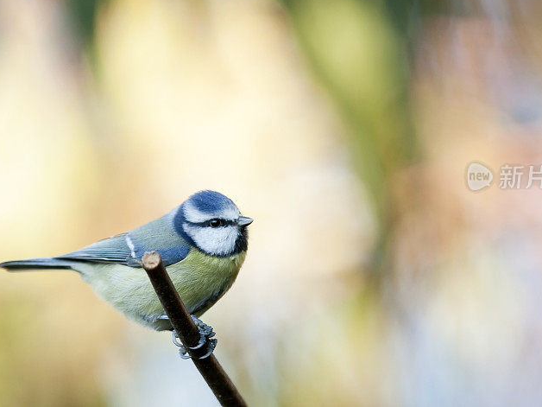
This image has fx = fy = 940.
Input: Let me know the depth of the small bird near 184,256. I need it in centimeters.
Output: 42.6 cm.
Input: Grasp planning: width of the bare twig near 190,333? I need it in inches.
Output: 0.3 in.
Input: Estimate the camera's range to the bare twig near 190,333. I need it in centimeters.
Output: 36.1 cm.
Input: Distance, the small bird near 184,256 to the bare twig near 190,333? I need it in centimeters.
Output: 7.1 cm.
